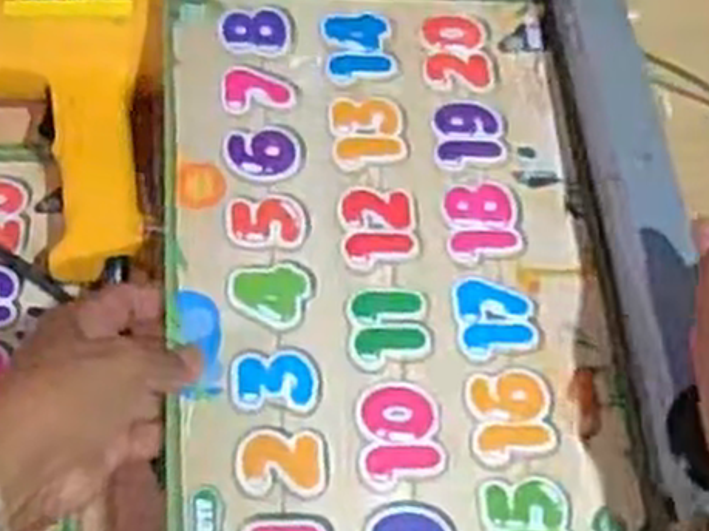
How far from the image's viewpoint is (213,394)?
1.650ft

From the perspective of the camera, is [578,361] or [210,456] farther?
[578,361]

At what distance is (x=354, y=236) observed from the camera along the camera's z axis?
1.793ft

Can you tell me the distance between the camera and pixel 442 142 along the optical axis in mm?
578

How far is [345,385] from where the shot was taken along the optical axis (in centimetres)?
51.6

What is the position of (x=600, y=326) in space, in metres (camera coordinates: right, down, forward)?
(0.111, 0.027, 0.555)

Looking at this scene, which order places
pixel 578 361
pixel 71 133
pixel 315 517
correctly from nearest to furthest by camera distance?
pixel 315 517 → pixel 578 361 → pixel 71 133

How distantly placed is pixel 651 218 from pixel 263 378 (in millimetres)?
184

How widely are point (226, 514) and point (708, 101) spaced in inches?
15.35

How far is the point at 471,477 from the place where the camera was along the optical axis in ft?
1.678

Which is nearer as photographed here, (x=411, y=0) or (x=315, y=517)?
(x=315, y=517)

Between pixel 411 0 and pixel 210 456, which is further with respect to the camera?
pixel 411 0

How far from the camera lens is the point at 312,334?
0.523 metres

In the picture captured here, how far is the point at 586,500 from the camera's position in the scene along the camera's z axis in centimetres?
51.7

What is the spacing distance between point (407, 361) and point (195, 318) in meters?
0.096

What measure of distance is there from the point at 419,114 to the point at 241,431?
18.5 centimetres

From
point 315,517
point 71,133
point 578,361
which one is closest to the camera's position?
point 315,517

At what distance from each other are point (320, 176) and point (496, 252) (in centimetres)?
9.0

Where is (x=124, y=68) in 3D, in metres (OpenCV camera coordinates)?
(-0.125, -0.107, 0.616)

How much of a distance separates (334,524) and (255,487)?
0.036 meters

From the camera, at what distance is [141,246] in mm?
582

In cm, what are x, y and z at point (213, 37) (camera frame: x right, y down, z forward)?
(-7.1, -11.5, 57.8)

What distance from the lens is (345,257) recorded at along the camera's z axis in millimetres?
541
